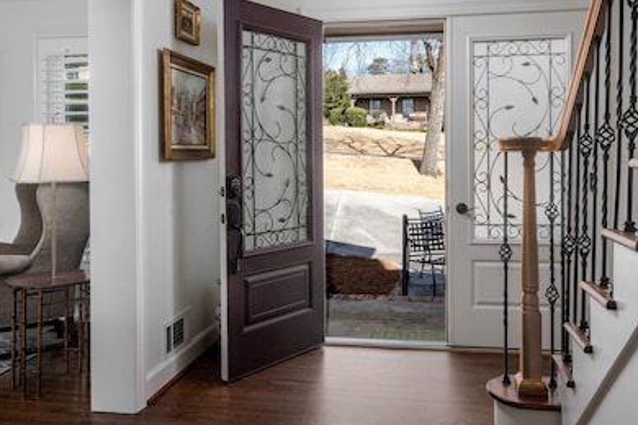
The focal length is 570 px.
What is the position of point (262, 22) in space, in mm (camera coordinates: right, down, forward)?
(-337, -1143, 3324)

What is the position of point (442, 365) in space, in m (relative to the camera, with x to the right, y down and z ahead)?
(0.76, 0.93, 3.54)

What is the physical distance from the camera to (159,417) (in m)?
2.86

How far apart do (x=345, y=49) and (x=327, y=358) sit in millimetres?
4888

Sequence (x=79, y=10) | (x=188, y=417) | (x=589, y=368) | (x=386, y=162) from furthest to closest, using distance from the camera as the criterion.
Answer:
(x=386, y=162) > (x=79, y=10) > (x=188, y=417) > (x=589, y=368)

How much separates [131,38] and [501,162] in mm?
2418

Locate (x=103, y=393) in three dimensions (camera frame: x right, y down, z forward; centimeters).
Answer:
(-107, 90, 294)

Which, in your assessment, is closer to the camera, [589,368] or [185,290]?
[589,368]

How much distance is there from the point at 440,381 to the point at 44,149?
2615mm

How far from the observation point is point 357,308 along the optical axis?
16.9 feet

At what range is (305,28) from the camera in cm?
361

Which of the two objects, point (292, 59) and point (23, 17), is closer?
point (292, 59)

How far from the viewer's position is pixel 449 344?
3861mm

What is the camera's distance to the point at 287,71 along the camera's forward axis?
3596 millimetres

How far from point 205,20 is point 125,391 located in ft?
7.62

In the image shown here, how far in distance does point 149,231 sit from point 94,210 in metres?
0.30

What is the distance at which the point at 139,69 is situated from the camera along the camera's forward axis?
2.83 m

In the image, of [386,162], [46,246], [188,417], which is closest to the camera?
[188,417]

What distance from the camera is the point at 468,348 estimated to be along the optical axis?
12.6ft

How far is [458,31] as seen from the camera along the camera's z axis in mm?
3680

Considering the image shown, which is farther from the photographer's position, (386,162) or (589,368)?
(386,162)

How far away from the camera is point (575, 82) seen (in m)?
2.09

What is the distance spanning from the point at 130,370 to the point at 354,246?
4067mm
